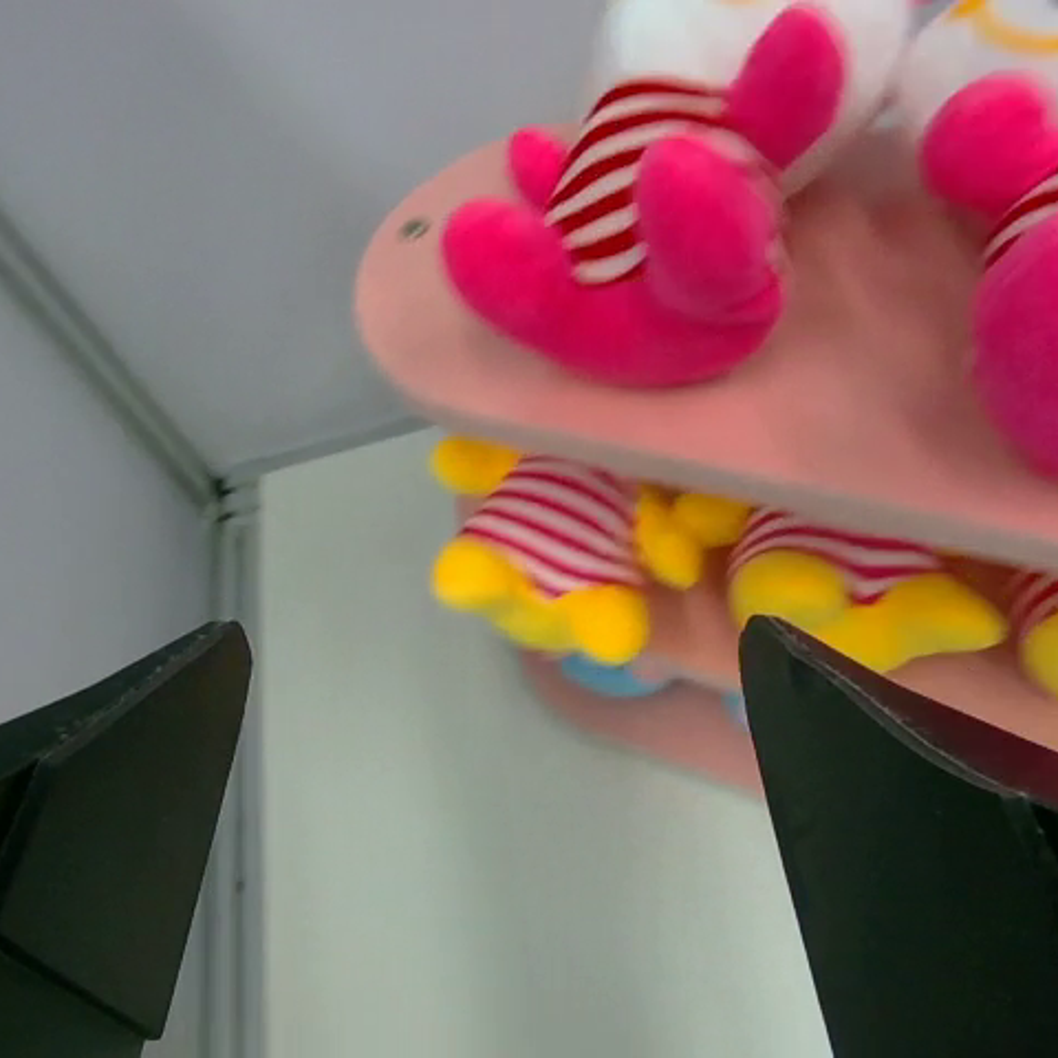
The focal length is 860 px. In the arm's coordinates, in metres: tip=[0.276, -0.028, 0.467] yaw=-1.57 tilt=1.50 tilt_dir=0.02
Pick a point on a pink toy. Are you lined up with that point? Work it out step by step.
Pink toy: pixel (651, 221)
Where the gripper would land, going straight down: (663, 997)
Gap right in the picture ~ 0.039 m
Gap up in the picture ~ 0.123 m
Picture right, in the arm's axes = (cos(yaw), sin(yaw)) = (cos(-1.57), sin(-1.57)) = (0.001, -1.000)
Picture up, in the arm's axes = (-sin(yaw), cos(yaw)) = (1.000, 0.001)
Move = gap right * picture right + gap up * picture up = 0.039 * (0.001, -1.000) + 0.123 * (1.000, 0.001) = (0.123, -0.039) m
Target = tip + move = (0.276, -0.028) + (0.123, -0.039) = (0.399, -0.067) m
Distance to move = sqrt(0.123**2 + (-0.039)**2) = 0.129 m
Lined up (within 0.02 m)? 0.129 >= 0.02, so no
